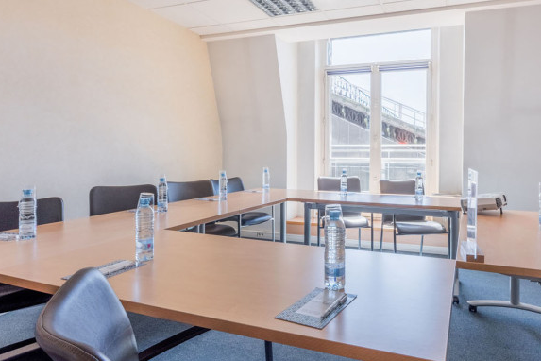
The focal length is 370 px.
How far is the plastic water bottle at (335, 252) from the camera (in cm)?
119.3
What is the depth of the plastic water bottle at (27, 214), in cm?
189.8
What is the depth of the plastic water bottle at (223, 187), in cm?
346.3
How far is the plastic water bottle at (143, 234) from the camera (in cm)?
151.4
